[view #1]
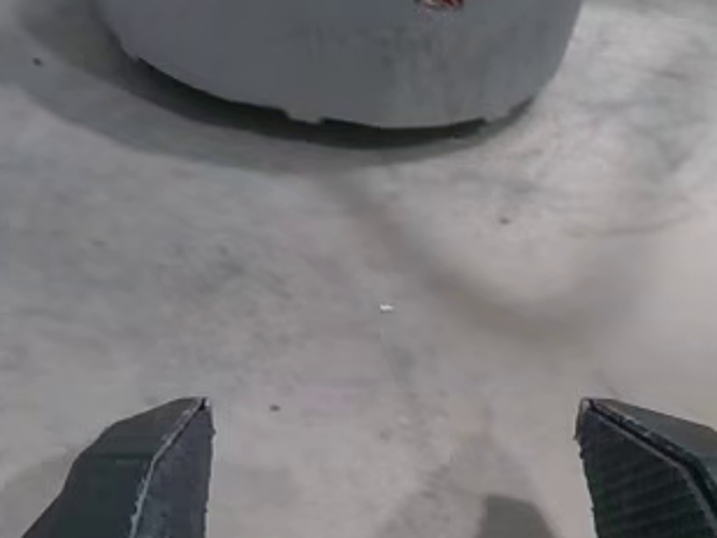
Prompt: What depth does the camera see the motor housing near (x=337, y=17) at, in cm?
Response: 14.3 centimeters

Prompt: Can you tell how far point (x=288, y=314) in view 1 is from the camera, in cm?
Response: 12.3 centimeters

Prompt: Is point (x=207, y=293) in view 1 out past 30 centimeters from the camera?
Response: No

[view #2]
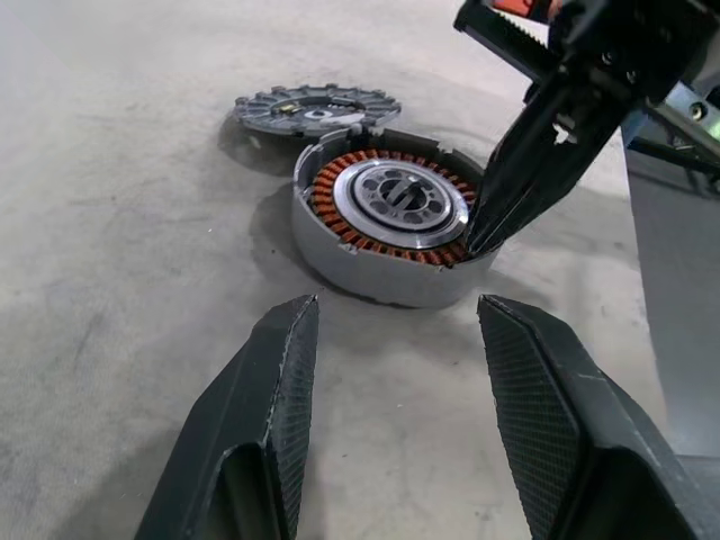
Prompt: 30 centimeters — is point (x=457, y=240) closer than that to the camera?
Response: Yes

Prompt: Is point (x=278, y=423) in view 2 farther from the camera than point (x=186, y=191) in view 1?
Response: No

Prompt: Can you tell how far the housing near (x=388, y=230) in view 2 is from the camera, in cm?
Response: 17.4 centimeters

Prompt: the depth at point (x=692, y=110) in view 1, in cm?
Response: 18.5 centimeters

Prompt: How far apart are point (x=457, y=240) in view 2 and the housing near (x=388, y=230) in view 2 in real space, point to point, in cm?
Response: 2.9 centimeters

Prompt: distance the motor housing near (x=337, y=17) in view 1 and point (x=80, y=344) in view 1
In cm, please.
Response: 6.4 centimeters

